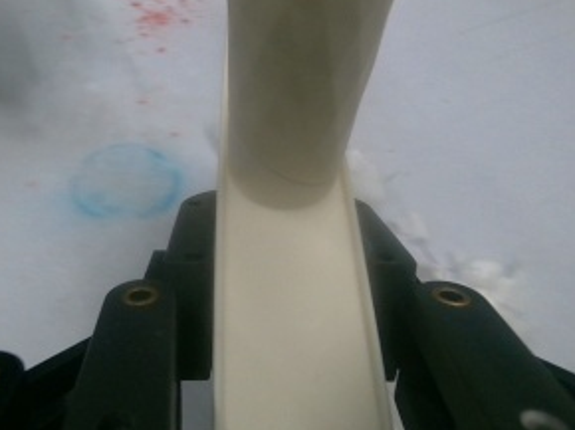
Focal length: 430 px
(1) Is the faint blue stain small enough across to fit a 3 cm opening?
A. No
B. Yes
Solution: A.
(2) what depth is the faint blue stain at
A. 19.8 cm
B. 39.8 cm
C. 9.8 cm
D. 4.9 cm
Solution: A.
